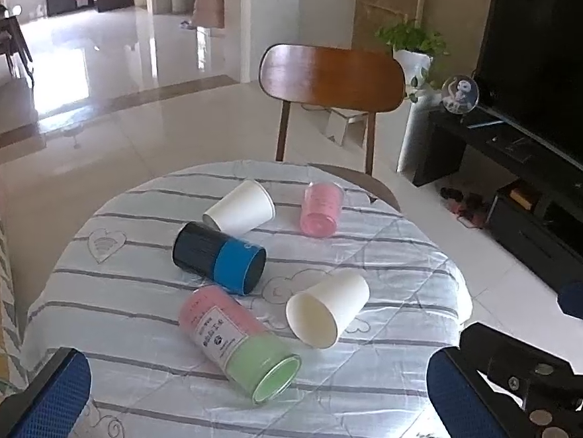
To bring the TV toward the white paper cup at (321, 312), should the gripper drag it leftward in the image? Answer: yes
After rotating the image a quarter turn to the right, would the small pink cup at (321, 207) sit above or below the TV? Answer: above
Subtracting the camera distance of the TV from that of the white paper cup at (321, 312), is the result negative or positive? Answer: negative
